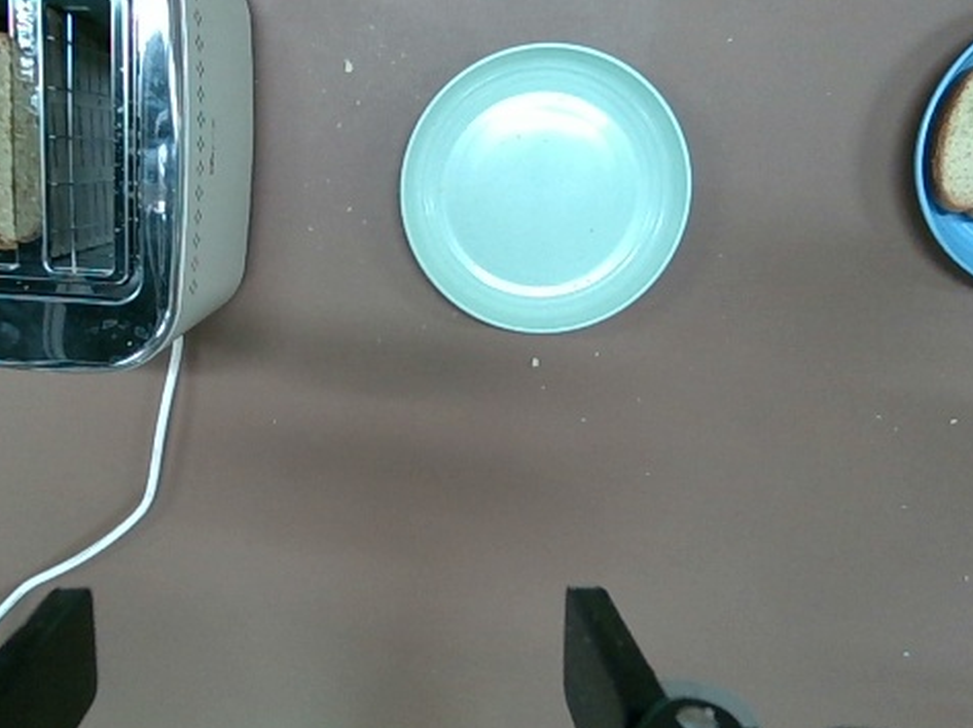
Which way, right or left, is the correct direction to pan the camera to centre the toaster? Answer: Left
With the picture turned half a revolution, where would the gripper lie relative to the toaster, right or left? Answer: Left
